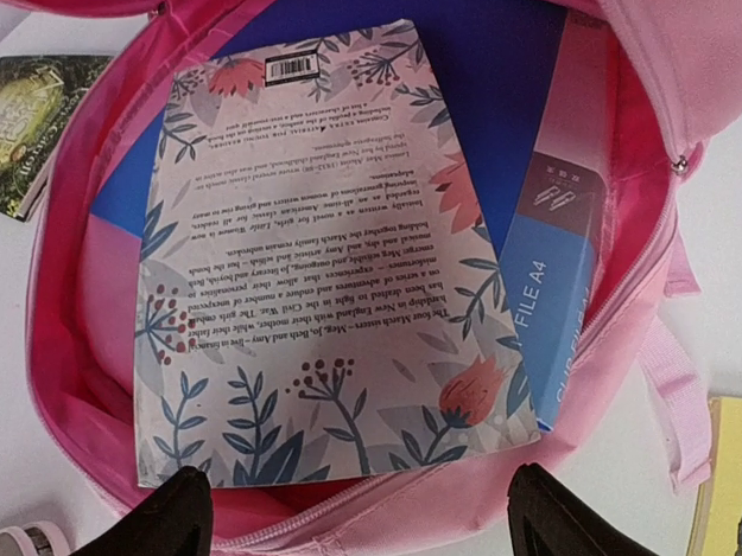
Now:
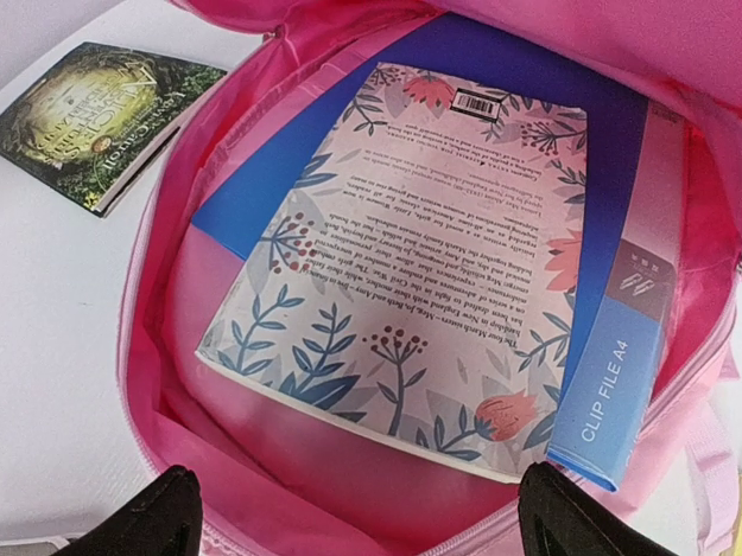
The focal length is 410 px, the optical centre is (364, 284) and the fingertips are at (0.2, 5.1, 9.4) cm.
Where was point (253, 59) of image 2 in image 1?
[138, 41]
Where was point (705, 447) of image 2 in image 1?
[665, 370]
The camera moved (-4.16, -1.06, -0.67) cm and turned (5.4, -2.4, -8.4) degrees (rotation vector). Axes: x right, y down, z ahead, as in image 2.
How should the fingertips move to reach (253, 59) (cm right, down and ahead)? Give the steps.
In image 1: (138, 41)
Lens distortion: too large to triangulate
Estimated depth ≈ 23.5 cm
Right of the camera ≈ -7.3 cm
Down from the camera ≈ -14.8 cm
From the fingertips = (right, down, depth) - fingertips = (-7.3, -14.8, 23.5) - (0.2, 5.1, 9.4) = (-7.5, -19.9, 14.1) cm
Between the fingers? no
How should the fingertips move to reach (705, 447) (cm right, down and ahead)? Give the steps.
In image 1: (665, 370)
Lens distortion: too large to triangulate
Estimated depth ≈ 18.4 cm
Right of the camera ≈ 21.9 cm
Down from the camera ≈ 10.5 cm
From the fingertips = (right, down, depth) - fingertips = (21.9, 10.5, 18.4) - (0.2, 5.1, 9.4) = (21.7, 5.4, 9.0) cm
Between the fingers? no
